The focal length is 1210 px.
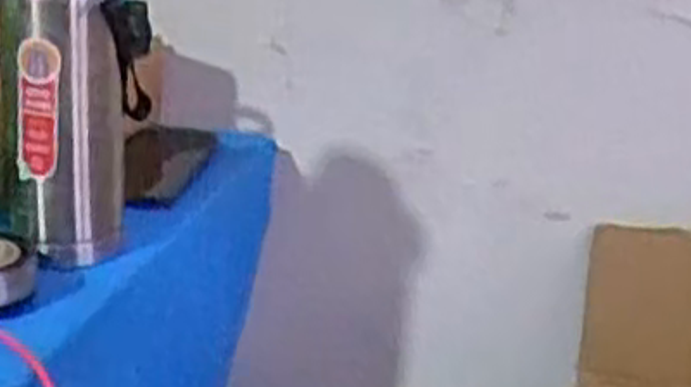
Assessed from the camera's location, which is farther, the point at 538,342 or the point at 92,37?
the point at 538,342

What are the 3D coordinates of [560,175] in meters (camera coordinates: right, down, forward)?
(0.182, -0.016, 1.030)

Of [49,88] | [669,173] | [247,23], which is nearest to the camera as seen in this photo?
[49,88]

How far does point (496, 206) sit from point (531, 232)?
0.043 m

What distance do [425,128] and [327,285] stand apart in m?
0.163

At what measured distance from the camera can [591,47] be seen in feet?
3.259

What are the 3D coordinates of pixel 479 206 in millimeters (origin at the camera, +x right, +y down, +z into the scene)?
(115, 11, 1045)

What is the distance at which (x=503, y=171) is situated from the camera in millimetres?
1023

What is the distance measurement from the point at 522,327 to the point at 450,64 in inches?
10.44

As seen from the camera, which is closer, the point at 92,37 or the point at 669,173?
the point at 92,37

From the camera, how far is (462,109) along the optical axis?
1020 millimetres

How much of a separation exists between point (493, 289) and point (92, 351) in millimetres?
387

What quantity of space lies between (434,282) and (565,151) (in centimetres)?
16.8

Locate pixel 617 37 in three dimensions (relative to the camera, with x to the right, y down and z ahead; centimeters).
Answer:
(22.2, -12.8, 98.6)

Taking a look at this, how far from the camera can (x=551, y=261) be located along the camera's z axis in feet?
3.562

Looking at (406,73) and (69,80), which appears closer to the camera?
(69,80)

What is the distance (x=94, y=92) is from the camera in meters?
0.777

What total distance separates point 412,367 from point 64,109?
1.582ft

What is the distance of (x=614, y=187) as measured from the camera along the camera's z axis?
41.10 inches

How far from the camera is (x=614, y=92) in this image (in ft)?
3.283

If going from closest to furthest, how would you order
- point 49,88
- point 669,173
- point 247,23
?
point 49,88, point 669,173, point 247,23

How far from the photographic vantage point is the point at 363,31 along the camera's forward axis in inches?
42.19

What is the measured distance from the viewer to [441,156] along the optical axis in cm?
104.4
